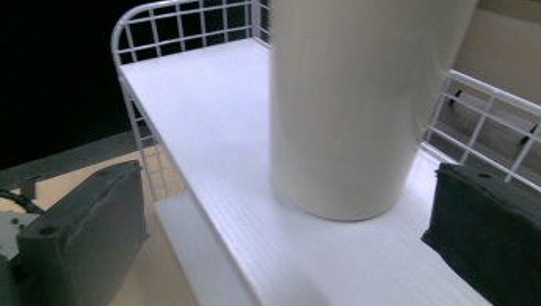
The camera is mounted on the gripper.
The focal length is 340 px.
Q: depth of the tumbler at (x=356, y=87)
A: about 13.1 cm
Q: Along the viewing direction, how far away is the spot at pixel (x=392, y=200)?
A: about 17.9 cm
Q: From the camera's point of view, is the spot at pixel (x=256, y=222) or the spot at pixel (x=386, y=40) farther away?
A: the spot at pixel (x=256, y=222)
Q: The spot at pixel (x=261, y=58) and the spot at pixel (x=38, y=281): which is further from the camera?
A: the spot at pixel (x=261, y=58)
